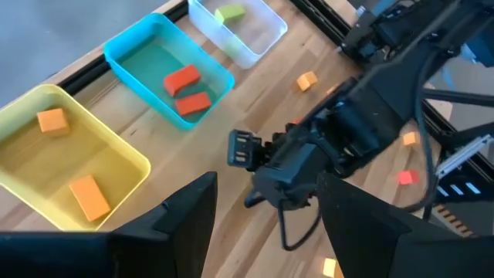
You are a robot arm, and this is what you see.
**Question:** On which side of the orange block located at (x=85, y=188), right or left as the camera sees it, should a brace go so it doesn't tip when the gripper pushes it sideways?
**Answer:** left

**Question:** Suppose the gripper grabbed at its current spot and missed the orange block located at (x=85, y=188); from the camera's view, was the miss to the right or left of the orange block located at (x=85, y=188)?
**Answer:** right

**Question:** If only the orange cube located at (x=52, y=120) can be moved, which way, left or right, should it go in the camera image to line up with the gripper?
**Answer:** right

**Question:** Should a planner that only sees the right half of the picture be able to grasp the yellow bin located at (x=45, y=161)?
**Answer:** no

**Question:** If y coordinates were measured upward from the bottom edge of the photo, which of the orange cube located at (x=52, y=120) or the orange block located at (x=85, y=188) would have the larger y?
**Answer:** the orange cube

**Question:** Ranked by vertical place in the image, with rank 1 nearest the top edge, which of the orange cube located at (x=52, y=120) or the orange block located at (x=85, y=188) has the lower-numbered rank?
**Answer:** the orange cube

